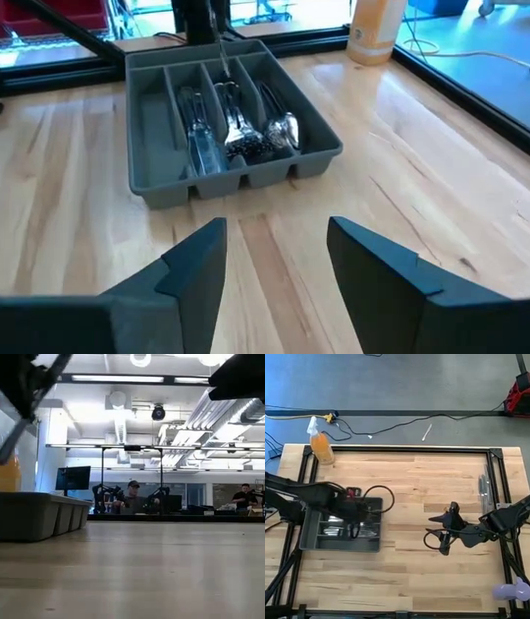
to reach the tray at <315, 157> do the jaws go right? yep
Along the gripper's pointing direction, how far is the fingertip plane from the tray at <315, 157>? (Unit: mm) 247
